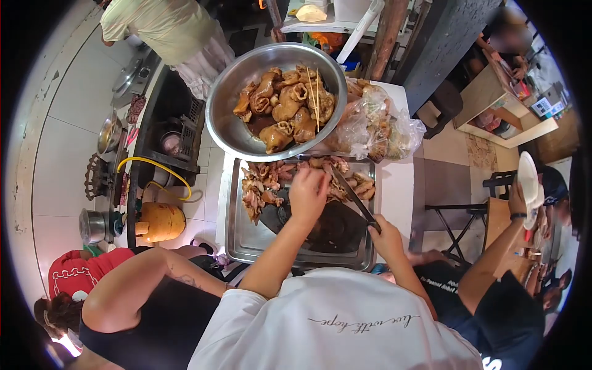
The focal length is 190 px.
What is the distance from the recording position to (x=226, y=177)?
576 mm

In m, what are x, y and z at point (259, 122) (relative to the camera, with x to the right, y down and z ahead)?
(-0.118, -0.227, 0.574)

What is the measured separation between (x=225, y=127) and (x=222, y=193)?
21.0 cm

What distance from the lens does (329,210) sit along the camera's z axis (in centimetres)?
51.7

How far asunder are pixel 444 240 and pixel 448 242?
0.043 m

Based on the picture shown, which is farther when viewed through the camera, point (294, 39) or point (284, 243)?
point (294, 39)

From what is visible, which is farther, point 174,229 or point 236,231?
point 174,229

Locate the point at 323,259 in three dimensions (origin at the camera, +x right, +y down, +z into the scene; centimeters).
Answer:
(8.0, 19.5, 52.1)

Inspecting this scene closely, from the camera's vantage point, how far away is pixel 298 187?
37.3 centimetres

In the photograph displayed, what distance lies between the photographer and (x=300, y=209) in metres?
0.374

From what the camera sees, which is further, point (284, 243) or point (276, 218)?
point (276, 218)

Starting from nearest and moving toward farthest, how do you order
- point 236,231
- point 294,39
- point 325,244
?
point 325,244 → point 236,231 → point 294,39

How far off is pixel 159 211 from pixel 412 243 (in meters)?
1.832

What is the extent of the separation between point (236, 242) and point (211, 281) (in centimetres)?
16.7

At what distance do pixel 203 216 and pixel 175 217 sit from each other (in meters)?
0.240

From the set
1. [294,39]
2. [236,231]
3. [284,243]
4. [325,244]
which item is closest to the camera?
[284,243]

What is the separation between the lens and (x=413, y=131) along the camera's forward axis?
1.286 feet

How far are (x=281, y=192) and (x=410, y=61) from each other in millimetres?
673

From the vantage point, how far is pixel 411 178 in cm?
49.3

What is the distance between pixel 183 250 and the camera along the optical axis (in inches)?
51.68

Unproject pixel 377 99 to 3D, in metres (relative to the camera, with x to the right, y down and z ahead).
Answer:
(0.231, -0.263, 0.451)

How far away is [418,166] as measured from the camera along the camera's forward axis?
121.2cm

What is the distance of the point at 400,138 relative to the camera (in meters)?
0.453
